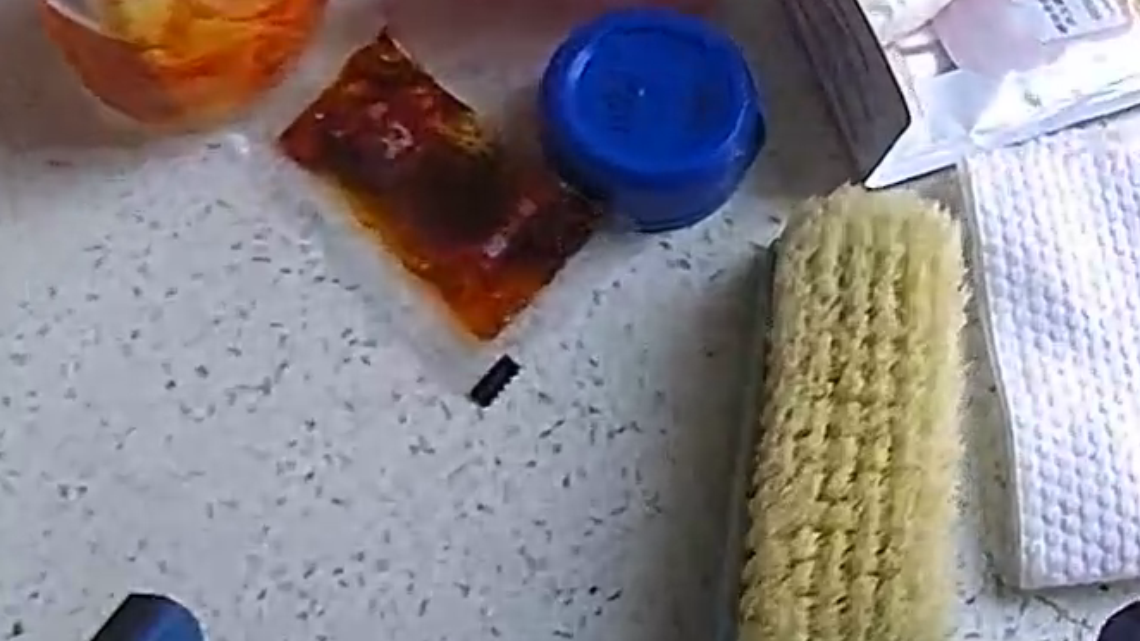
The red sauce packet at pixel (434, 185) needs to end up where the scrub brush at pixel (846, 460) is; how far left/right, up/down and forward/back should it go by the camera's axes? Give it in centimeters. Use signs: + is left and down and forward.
(-7.5, 4.9, -3.8)
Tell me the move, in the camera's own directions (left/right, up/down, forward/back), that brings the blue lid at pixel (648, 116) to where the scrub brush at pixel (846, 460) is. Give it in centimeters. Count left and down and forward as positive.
(-3.2, 6.2, -3.3)
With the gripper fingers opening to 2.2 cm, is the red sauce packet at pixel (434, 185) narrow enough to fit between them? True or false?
False.
